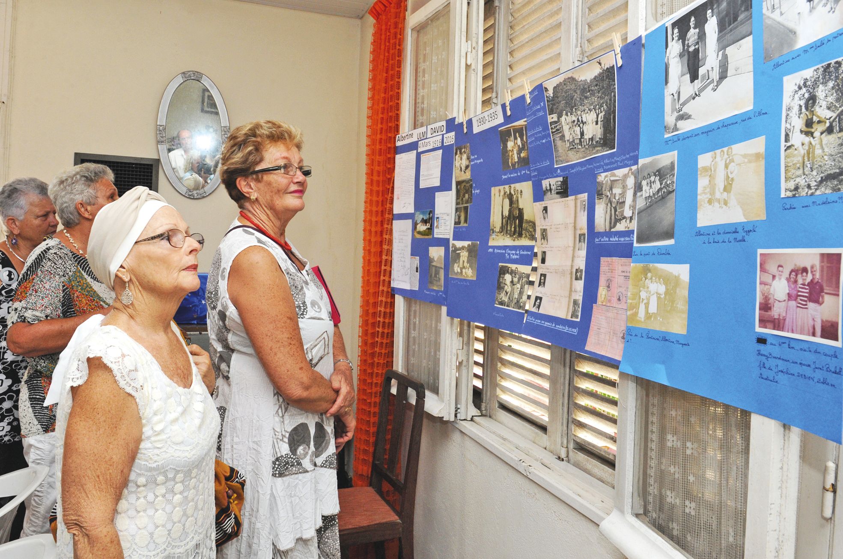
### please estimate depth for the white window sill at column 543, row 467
1.875 m

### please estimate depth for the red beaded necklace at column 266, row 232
1.758 m

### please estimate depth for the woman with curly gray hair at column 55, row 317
1.991 m

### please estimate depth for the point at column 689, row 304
1.353 m

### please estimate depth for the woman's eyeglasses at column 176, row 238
1.367 m

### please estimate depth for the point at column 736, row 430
1.325 m

